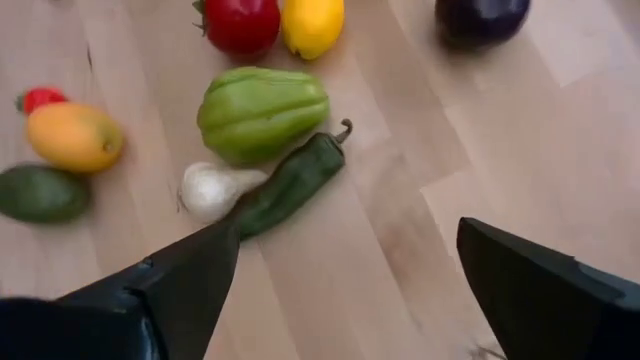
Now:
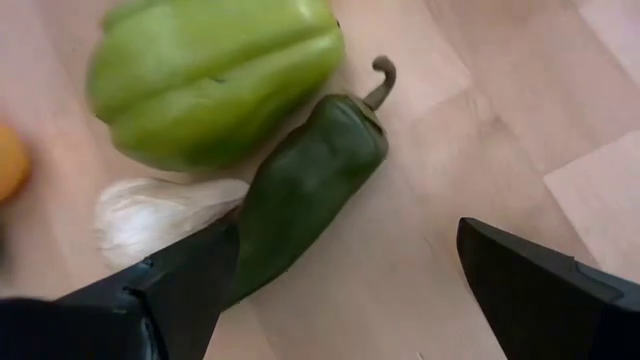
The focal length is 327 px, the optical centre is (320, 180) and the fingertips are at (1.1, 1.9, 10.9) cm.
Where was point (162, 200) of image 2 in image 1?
[222, 175]
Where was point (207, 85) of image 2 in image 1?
[262, 120]
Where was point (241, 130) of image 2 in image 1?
[272, 143]
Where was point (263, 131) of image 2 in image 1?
[282, 146]
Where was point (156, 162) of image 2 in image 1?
[225, 154]
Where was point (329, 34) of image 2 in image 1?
[323, 102]
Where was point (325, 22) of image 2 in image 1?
[321, 97]
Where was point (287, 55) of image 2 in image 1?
[302, 110]
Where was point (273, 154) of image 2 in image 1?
[287, 158]
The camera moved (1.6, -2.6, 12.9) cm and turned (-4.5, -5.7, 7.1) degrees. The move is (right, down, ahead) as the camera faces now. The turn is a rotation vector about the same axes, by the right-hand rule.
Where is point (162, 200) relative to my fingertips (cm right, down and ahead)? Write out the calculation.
Same point in image 1: (222, 175)
Lens distortion: small
With the camera's turn undone = (222, 175) rotated by (4.5, 5.7, -7.1) degrees = (255, 160)
Shift in x = 255 - 162 = 93 px
Pixels from centre = 255 - 320 = -65 px
Depth = (focal length * move right - pixels from centre * move ahead) / shift = (327 * 1.6 - (-65) * 12.9) / 93 = (523.2 - (-838.5)) / 93 = 1361.7 / 93 = 14.6 cm
Right of the camera = (x - centre x) * depth / focal length = (162 - 320) * 14.6 / 327 = -7.1 cm
Down from the camera = (y - centre y) * depth / focal length = (200 - 180) * 14.6 / 327 = 0.9 cm
From the fingertips = (right, down, depth) - fingertips = (-7.1, 0.9, 14.6) - (1.1, 1.9, 10.9) = (-8.2, -1.0, 3.7) cm
Between the fingers? no
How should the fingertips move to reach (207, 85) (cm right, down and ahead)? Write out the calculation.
Same point in image 1: (262, 120)
Lens distortion: small
With the camera's turn undone = (262, 120) rotated by (4.5, 5.7, -7.1) degrees = (286, 100)
Shift in x = 286 - 207 = 79 px
Pixels from centre = 286 - 320 = -34 px
Depth = (focal length * move right - pixels from centre * move ahead) / shift = (327 * 1.6 - (-34) * 12.9) / 79 = (523.2 - (-438.6)) / 79 = 961.8 / 79 = 12.2 cm
Right of the camera = (x - centre x) * depth / focal length = (207 - 320) * 12.2 / 327 = -4.2 cm
Down from the camera = (y - centre y) * depth / focal length = (85 - 180) * 12.2 / 327 = -3.5 cm
From the fingertips = (right, down, depth) - fingertips = (-4.2, -3.5, 12.2) - (1.1, 1.9, 10.9) = (-5.3, -5.4, 1.3) cm
Between the fingers? no
